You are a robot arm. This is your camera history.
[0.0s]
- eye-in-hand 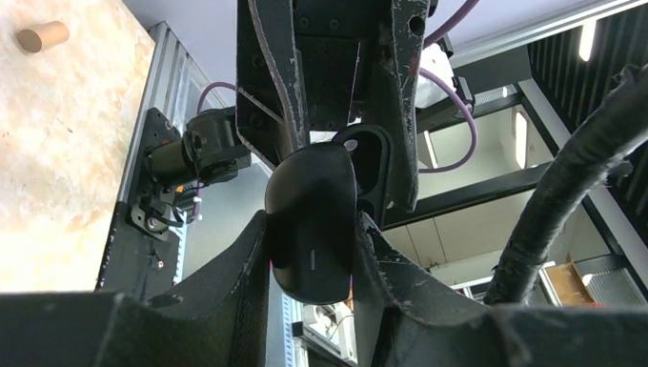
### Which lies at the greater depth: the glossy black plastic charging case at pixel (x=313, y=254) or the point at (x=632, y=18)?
The point at (x=632, y=18)

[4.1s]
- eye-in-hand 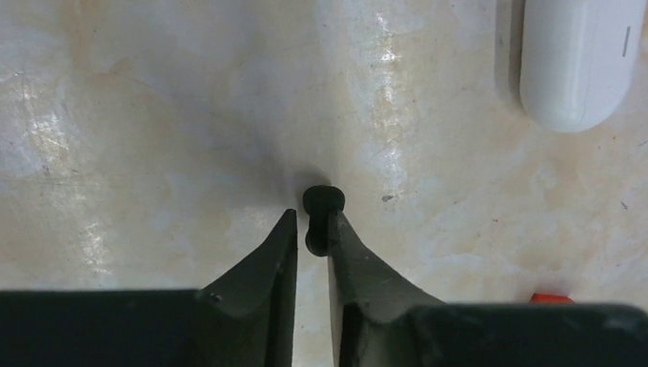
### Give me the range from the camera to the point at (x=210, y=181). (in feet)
~0.5 feet

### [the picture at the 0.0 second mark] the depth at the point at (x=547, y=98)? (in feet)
~13.2 feet

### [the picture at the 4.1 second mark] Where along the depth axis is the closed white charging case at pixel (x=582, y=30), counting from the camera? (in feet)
~0.4 feet

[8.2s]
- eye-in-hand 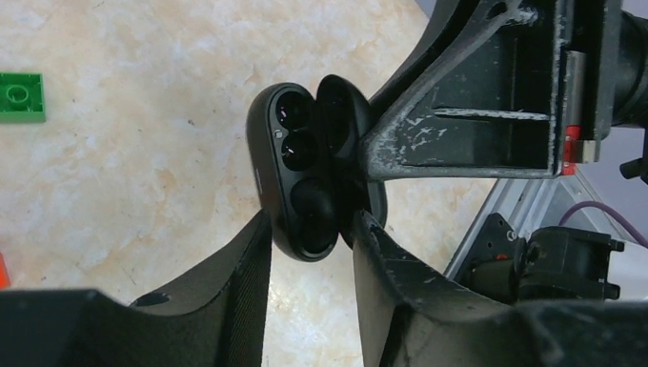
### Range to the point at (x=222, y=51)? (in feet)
~1.3 feet

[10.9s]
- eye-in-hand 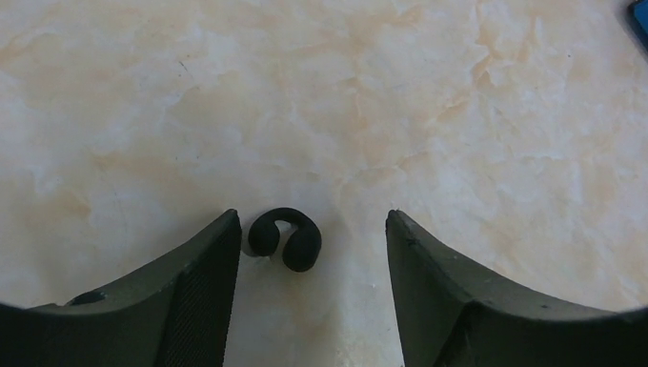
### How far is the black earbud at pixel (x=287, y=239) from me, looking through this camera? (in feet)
~0.5 feet

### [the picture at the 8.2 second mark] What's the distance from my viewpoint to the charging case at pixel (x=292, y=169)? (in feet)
~0.5 feet

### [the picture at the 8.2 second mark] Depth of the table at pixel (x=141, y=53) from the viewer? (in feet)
~1.2 feet

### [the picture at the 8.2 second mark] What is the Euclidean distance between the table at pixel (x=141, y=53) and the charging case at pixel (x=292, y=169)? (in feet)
~0.9 feet

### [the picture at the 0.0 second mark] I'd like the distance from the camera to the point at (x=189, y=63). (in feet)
~2.5 feet

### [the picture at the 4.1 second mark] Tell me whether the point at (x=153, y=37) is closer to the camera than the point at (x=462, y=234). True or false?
True

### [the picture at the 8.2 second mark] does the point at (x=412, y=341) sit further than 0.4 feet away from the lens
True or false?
False

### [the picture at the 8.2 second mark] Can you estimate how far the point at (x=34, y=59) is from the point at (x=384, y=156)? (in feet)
~1.0 feet

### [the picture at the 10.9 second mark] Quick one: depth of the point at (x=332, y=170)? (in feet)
~0.6 feet

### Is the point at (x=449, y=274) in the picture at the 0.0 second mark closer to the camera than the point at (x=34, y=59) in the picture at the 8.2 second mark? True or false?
False

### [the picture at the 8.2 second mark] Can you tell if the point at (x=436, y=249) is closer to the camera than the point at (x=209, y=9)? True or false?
False

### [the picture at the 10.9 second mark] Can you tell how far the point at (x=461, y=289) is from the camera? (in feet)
~0.3 feet

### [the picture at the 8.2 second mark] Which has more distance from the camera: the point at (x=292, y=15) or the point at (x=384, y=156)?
The point at (x=292, y=15)

